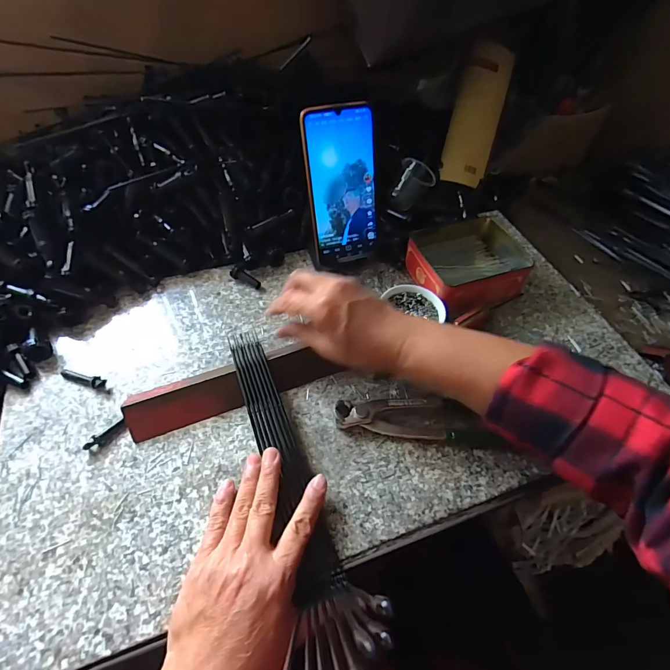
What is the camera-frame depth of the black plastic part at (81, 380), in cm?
37.2
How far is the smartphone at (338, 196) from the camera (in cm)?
42.8
